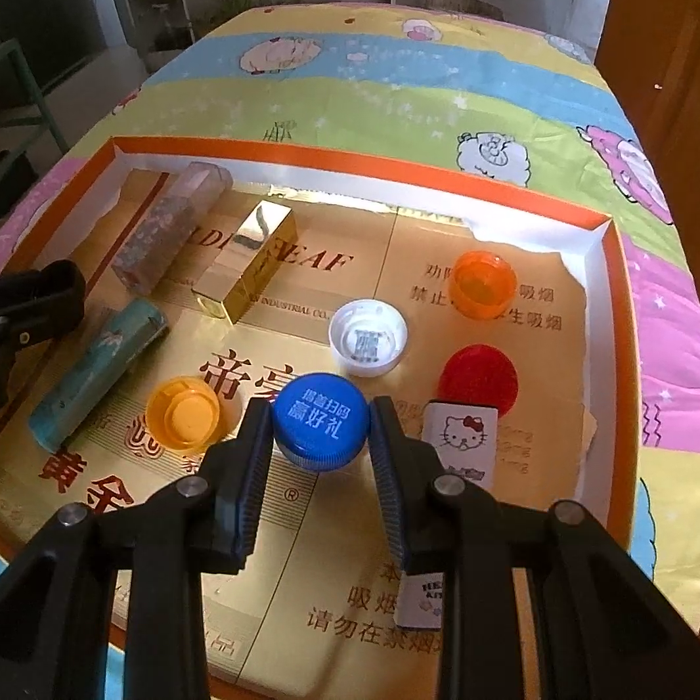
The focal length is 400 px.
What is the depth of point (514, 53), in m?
0.339
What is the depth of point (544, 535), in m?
0.061
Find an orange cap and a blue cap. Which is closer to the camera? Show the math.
Orange cap: pixel (481, 277), depth ≈ 17.0 cm
Blue cap: pixel (320, 414), depth ≈ 11.4 cm
Compare the depths: 11.4 < 17.0
Answer: blue cap
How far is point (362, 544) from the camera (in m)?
0.121
